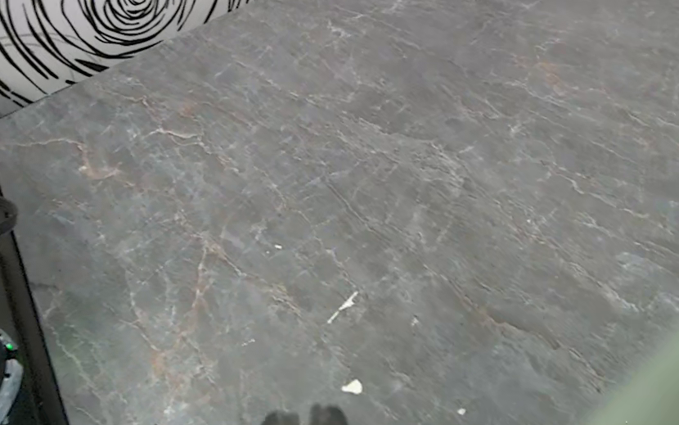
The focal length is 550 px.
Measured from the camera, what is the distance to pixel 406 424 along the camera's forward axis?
11.85 inches

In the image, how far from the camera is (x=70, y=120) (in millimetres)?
456

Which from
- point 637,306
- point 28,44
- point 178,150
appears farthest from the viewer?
point 28,44

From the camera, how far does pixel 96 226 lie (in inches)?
15.26

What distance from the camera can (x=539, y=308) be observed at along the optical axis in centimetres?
33.4

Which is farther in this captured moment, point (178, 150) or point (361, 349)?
point (178, 150)

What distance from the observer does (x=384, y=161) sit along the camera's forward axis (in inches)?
16.03

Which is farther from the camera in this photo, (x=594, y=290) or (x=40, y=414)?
(x=594, y=290)

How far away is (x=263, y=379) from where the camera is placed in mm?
318

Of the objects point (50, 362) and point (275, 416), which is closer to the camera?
point (275, 416)

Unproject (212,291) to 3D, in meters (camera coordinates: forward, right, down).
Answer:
(0.352, -0.082, 0.044)

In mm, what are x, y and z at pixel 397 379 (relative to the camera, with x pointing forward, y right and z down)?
(314, 29, 81)

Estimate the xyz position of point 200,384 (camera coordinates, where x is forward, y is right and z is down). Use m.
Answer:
(0.318, -0.079, 0.087)

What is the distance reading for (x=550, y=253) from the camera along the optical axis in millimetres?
354

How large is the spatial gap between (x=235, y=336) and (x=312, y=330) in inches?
1.79

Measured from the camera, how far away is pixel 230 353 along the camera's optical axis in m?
0.328

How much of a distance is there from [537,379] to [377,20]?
0.331m

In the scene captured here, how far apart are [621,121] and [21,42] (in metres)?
0.536

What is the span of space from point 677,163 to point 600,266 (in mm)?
105

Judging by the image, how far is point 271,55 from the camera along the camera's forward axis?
49.2cm

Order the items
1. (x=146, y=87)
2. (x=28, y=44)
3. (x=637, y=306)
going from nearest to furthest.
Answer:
(x=637, y=306), (x=146, y=87), (x=28, y=44)

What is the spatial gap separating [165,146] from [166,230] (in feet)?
0.266

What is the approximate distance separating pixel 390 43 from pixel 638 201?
23.2cm
